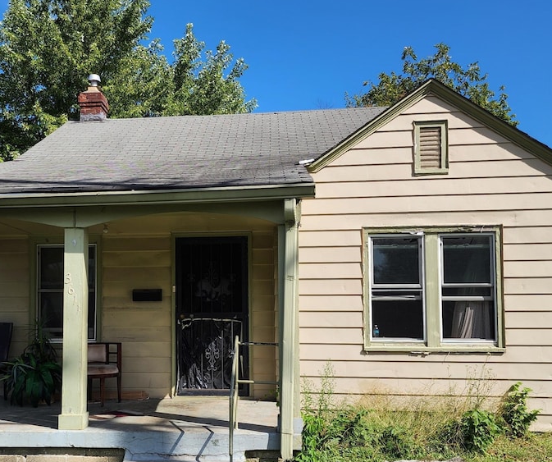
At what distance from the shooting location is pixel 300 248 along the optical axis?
7403 millimetres

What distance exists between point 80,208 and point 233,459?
9.41ft

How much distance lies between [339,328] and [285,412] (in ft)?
6.10

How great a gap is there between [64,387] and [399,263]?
4.09 m

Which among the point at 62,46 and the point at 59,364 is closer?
the point at 59,364

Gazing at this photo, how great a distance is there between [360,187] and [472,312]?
200 cm

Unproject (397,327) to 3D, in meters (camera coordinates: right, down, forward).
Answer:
(1.46, 1.16, 7.25)

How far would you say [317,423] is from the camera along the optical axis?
19.9 feet

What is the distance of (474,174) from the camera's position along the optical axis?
24.0 feet

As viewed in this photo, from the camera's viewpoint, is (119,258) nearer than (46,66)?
Yes

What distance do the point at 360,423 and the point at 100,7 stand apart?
55.4 ft

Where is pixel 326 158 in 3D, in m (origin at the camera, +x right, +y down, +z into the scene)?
(0.62, -0.90, 7.40)

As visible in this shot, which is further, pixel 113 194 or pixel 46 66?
pixel 46 66

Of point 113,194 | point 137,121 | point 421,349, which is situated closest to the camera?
point 113,194

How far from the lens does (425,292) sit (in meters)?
7.17

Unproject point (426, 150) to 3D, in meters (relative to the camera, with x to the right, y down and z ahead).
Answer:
(1.84, -0.99, 7.41)

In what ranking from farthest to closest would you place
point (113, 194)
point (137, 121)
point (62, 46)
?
point (62, 46), point (137, 121), point (113, 194)

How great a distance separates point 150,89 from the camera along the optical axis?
19433 mm

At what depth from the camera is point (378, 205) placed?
7.35 meters

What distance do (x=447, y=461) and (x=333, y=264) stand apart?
2491mm

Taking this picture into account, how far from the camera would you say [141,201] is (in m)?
5.73

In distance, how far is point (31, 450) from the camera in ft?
18.7

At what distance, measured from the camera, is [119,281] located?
795 cm
